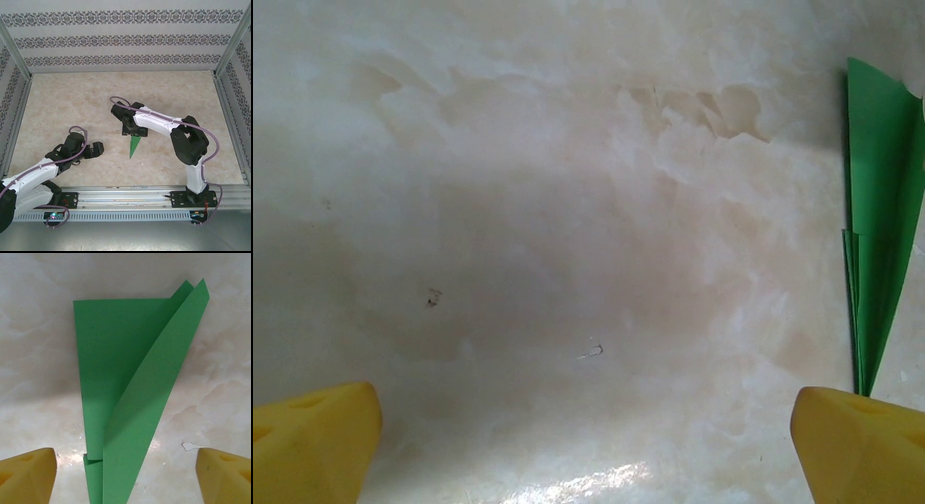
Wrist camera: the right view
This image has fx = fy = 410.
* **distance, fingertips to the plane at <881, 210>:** 22.1 centimetres.
